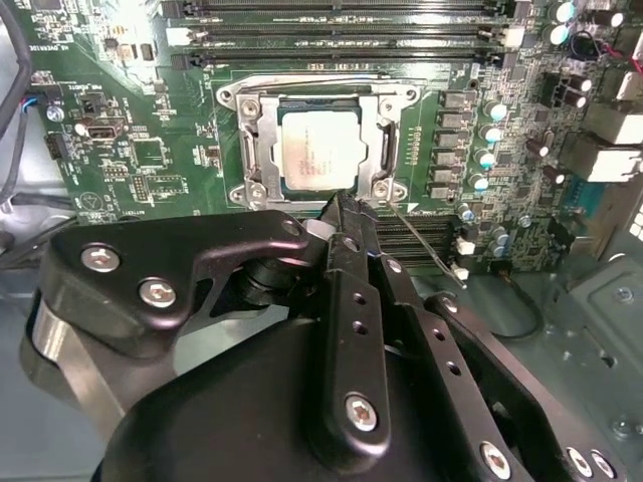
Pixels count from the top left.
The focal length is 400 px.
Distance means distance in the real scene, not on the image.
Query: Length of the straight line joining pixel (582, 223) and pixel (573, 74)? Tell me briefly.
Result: Best guess: 8.8 centimetres.
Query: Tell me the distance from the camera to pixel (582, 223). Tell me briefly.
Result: 23.6 centimetres or so.
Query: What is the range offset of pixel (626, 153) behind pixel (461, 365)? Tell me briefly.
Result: 10.8 centimetres.
